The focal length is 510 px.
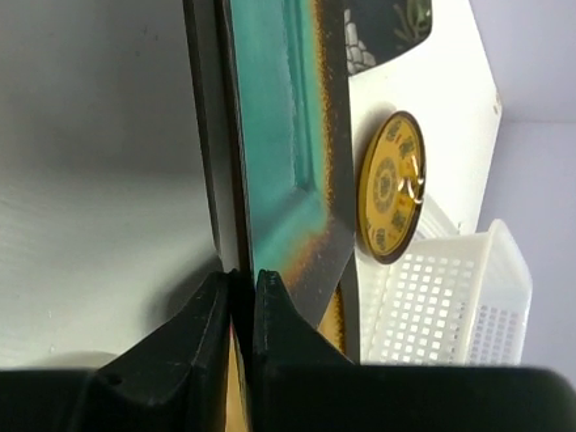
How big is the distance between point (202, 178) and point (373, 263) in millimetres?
266

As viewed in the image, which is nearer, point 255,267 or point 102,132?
point 255,267

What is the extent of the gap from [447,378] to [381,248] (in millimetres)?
483

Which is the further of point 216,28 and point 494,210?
point 494,210

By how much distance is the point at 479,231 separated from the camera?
2.928 ft

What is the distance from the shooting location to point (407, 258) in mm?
546

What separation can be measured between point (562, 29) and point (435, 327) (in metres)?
0.457

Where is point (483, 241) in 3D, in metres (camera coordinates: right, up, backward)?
(0.190, -0.025, -0.505)

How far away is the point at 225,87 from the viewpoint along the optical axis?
12.8 cm

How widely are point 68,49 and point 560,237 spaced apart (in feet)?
2.724

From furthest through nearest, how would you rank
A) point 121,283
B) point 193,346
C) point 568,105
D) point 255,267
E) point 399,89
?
point 568,105 > point 399,89 > point 121,283 > point 255,267 > point 193,346

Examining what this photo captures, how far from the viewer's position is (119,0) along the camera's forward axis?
234 mm

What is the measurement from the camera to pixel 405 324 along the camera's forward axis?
0.517m

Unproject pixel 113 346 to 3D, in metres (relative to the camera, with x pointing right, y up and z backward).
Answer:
(-0.089, -0.066, -0.254)

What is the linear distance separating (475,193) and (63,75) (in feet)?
2.386

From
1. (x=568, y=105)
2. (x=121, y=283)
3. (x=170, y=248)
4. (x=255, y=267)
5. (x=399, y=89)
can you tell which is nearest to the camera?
(x=255, y=267)

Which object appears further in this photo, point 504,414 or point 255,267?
point 255,267

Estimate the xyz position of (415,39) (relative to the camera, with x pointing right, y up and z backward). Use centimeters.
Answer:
(11.6, 16.1, -47.5)

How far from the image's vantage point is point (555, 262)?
83.3 centimetres

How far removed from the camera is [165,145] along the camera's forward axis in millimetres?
268

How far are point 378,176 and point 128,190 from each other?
289 millimetres

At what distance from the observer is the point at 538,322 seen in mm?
816

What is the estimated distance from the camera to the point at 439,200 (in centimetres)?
67.0
